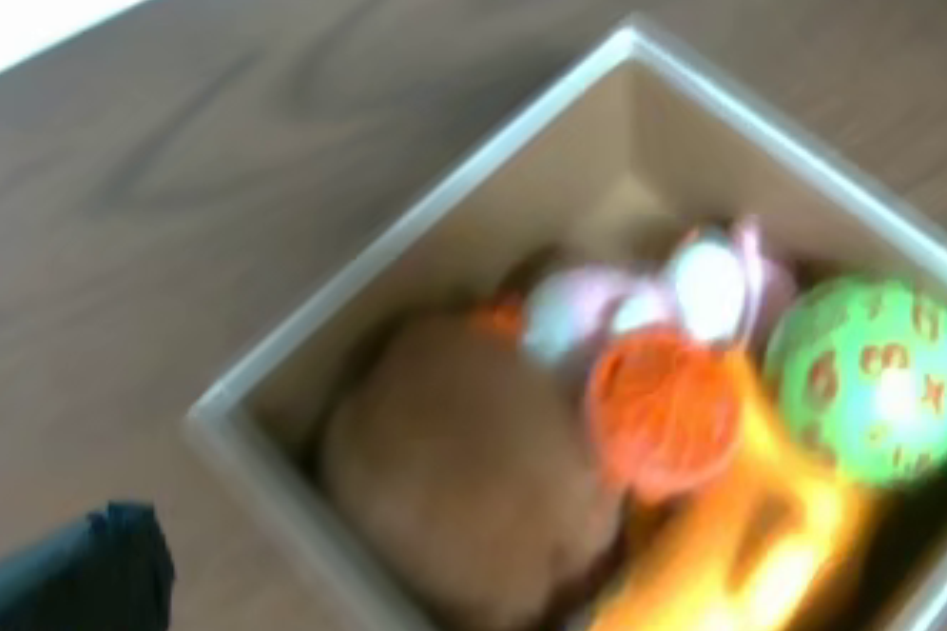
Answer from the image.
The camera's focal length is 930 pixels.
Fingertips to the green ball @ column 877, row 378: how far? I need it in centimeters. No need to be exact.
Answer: 19
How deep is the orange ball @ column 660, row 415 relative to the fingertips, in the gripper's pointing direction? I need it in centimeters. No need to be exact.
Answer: 16
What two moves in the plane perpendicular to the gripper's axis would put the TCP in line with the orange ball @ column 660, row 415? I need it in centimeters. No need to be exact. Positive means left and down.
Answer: [-2, 11]
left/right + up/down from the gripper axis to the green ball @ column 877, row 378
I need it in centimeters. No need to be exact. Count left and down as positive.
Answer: [-8, 9]
